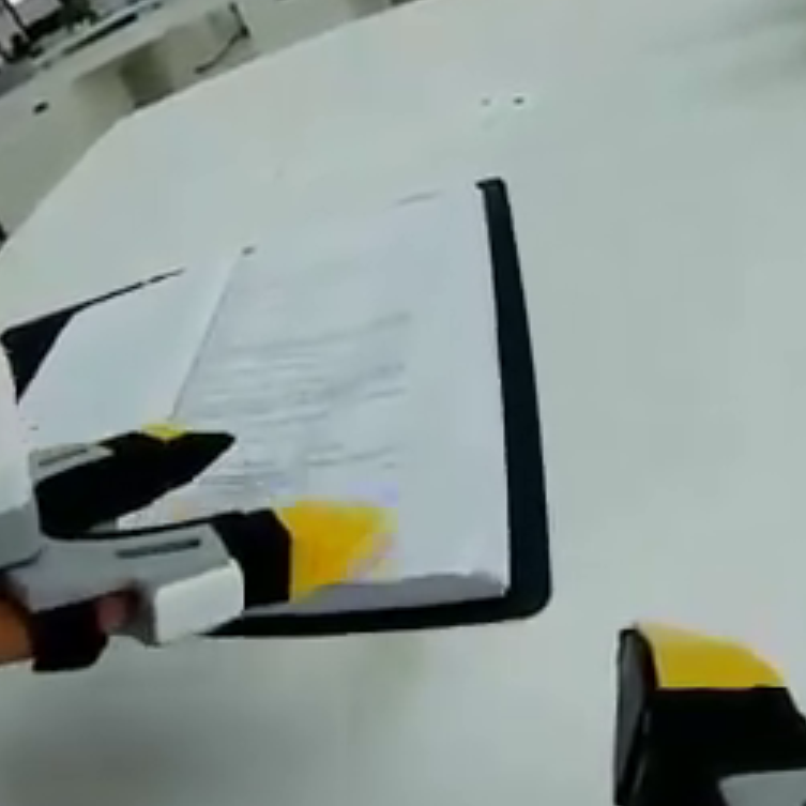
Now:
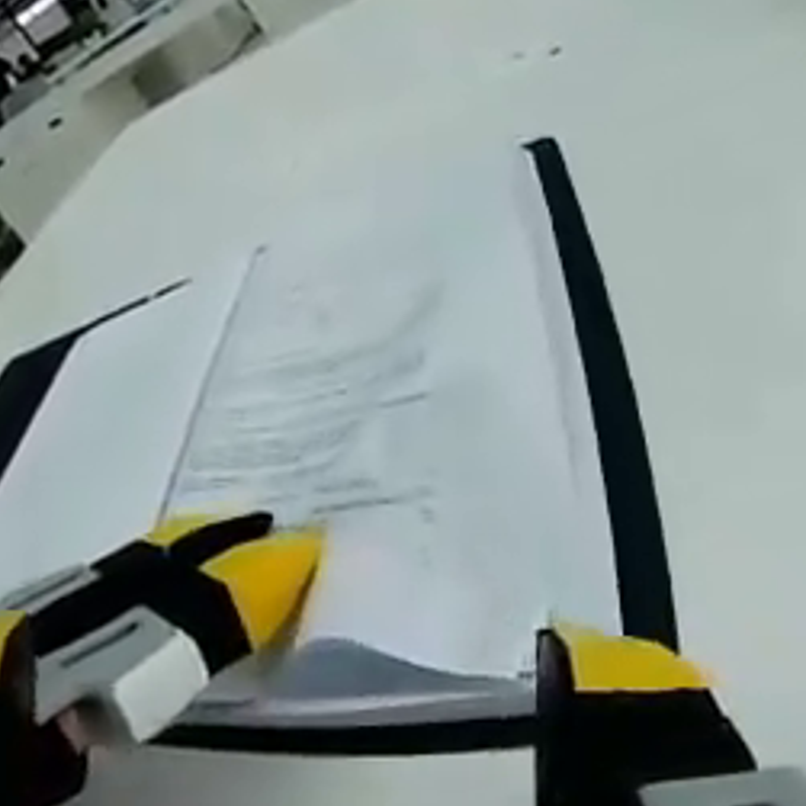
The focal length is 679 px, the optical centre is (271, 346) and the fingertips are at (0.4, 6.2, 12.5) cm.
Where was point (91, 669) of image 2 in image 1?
[143, 567]
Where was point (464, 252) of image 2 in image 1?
[421, 269]
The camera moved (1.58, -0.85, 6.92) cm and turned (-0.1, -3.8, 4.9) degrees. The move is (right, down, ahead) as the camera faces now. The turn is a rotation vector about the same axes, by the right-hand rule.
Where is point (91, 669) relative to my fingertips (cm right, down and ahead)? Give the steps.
Match in image 1: (143, 567)
Lens distortion: too large to triangulate
Depth by eye ≈ 16.0 cm
Right of the camera ≈ -4.7 cm
Down from the camera ≈ 8.5 cm
From the fingertips = (right, down, depth) - fingertips = (-4.7, 8.5, 16.0) - (0.4, 6.2, 12.5) = (-5.1, 2.3, 3.5) cm
Between the fingers? no
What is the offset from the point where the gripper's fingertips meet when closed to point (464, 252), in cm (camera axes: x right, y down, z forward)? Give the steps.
Match in image 1: (421, 269)
Lens distortion: small
Corrected for the turn = (421, 269) rotated by (0.1, 3.8, -4.9) degrees = (462, 252)
Parallax in x = 462 - 464 = -2 px, too small to triangulate
Depth by eye ≈ 31.3 cm
Right of the camera ≈ 9.2 cm
Down from the camera ≈ -4.5 cm
From the fingertips = (right, down, depth) - fingertips = (9.2, -4.5, 31.3) - (0.4, 6.2, 12.5) = (8.8, -10.7, 18.8) cm
Between the fingers? no
